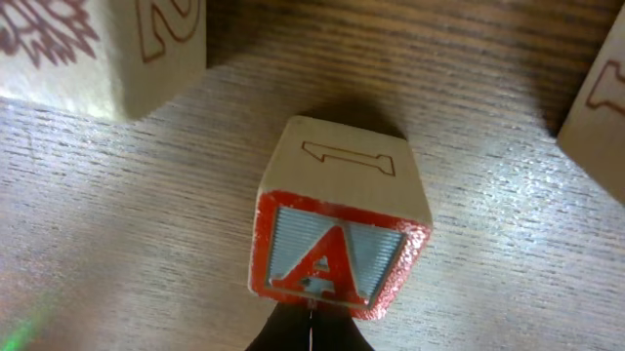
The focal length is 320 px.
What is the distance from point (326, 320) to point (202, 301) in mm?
77

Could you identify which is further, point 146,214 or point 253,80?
point 146,214

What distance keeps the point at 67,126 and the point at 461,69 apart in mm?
100

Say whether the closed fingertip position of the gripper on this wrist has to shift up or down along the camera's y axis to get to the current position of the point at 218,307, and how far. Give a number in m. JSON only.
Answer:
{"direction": "down", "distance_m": 0.018}

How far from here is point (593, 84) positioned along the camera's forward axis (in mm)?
61

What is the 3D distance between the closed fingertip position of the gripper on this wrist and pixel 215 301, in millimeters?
48

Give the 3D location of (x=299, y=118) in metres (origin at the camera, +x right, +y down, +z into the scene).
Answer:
(-0.002, -0.013, 0.075)

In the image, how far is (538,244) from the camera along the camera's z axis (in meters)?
0.088

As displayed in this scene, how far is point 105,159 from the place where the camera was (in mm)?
90

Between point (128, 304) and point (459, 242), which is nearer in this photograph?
point (459, 242)

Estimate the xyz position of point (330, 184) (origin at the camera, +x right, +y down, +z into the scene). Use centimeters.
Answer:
(0.4, 0.2, 5.6)

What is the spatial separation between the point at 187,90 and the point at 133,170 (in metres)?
0.033

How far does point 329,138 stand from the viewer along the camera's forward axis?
0.069 metres

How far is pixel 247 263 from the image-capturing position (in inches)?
4.24

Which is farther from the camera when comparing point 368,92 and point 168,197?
point 168,197

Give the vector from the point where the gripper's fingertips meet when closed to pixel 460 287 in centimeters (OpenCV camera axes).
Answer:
(4.9, 0.2, 0.7)

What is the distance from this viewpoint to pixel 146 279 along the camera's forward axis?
12.0 centimetres

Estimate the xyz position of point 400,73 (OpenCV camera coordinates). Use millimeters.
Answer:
(19, -22, 67)

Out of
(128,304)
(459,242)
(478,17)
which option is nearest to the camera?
(478,17)

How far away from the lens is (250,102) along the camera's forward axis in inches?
2.97

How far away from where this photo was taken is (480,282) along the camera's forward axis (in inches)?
3.90

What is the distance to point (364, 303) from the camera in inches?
2.49

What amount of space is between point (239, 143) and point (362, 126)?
3.2 centimetres

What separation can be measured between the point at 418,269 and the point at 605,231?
0.049 meters

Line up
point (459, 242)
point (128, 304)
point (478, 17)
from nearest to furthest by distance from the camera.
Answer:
point (478, 17) → point (459, 242) → point (128, 304)

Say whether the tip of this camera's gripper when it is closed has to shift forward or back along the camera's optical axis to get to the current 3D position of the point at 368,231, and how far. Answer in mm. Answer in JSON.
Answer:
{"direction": "back", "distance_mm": 41}
